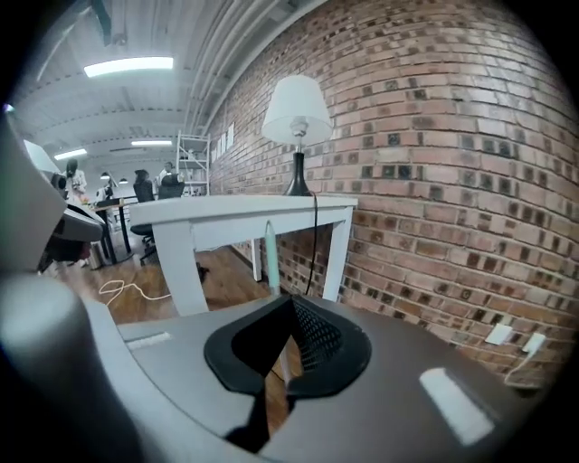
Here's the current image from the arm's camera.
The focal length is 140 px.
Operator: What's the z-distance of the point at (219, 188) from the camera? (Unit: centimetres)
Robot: 191.1 centimetres or so.
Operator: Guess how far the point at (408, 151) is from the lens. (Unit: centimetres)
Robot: Depth: 34.4 centimetres.
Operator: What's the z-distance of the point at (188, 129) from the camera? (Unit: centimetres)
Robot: The point at (188, 129) sits about 271.2 centimetres away.
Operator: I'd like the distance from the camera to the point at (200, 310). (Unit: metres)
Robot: About 0.186 metres from the camera.
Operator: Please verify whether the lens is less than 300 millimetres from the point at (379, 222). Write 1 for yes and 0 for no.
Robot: 0
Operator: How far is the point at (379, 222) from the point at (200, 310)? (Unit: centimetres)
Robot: approx 58.8 centimetres
